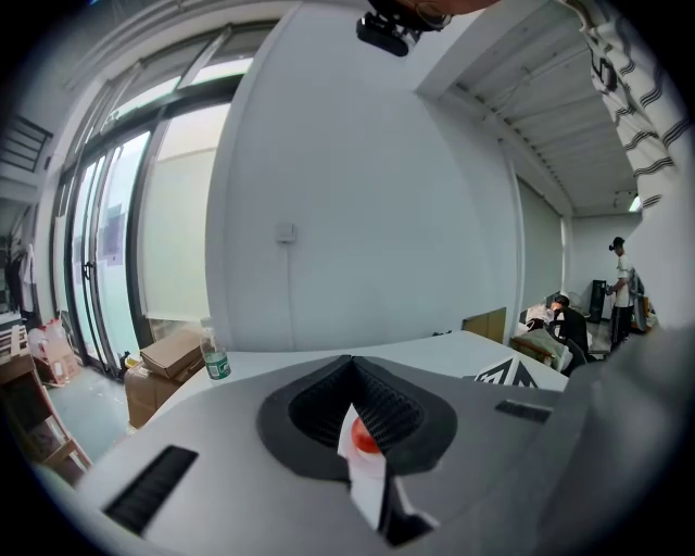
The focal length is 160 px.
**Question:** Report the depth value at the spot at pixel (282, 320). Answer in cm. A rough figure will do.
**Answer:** 68

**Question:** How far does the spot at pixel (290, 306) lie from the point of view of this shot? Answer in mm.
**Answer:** 688

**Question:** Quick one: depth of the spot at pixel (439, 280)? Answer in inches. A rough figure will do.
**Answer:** 34

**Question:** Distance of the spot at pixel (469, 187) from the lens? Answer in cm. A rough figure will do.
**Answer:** 91

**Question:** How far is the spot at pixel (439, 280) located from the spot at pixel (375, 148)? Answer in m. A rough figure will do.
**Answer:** 0.81

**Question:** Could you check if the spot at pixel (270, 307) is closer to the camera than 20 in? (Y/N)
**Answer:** N

